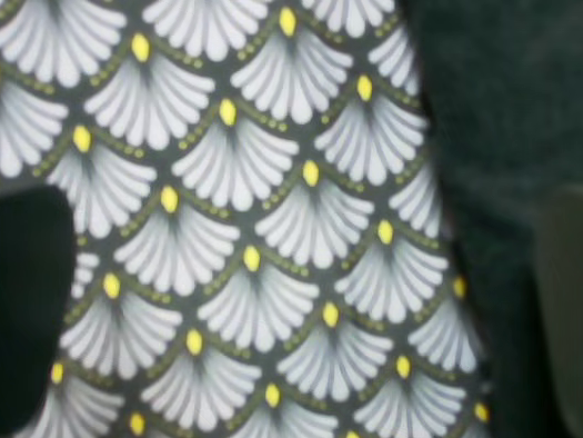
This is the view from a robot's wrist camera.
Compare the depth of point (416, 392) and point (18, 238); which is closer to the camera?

point (18, 238)

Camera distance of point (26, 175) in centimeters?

16.0 centimetres

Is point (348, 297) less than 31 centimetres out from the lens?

yes

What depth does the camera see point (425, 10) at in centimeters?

16.1 centimetres

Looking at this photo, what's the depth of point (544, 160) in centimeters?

16.1 centimetres

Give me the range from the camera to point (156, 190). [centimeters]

16.2 centimetres

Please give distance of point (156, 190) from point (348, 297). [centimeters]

5.9 centimetres

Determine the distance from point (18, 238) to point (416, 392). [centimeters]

12.2 centimetres

